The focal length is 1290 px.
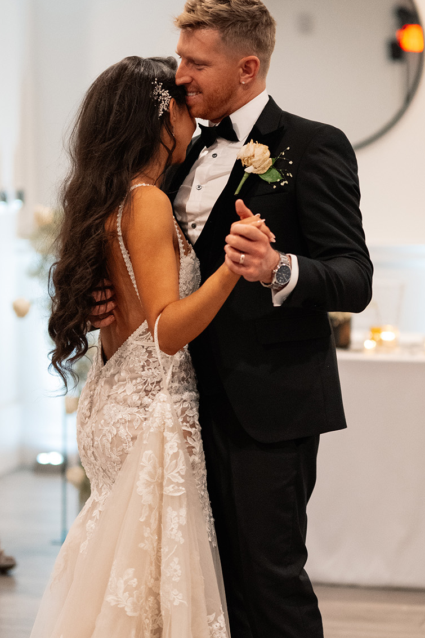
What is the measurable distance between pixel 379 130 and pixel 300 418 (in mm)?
4048

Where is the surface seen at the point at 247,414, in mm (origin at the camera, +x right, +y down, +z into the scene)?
(71, 190, 2571)

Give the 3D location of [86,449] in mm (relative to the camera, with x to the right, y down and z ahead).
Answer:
(-265, 274, 2715)

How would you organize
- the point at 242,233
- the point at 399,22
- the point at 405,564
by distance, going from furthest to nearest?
the point at 399,22
the point at 405,564
the point at 242,233

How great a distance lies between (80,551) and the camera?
8.68 feet

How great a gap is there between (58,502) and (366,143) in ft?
7.57

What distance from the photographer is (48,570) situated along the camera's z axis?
4.86 m

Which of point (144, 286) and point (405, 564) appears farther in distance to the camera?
point (405, 564)

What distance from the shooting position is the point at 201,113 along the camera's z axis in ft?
8.61

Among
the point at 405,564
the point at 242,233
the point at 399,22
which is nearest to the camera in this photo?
the point at 242,233

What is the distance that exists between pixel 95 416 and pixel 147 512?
0.85ft

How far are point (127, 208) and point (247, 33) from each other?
42 cm

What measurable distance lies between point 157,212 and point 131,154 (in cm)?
14

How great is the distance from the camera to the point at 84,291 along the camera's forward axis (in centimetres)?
257

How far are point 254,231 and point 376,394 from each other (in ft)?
7.72

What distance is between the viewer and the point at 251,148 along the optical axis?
2.34 meters

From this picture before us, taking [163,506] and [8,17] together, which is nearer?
[163,506]

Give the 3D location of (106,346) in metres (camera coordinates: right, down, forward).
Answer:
(-0.23, 0.06, 2.73)

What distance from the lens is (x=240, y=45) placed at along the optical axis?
2.54 metres

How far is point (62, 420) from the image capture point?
690 centimetres

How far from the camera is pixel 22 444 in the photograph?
686 cm

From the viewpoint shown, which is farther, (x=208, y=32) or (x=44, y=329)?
(x=44, y=329)

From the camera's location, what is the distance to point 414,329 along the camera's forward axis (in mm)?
6387
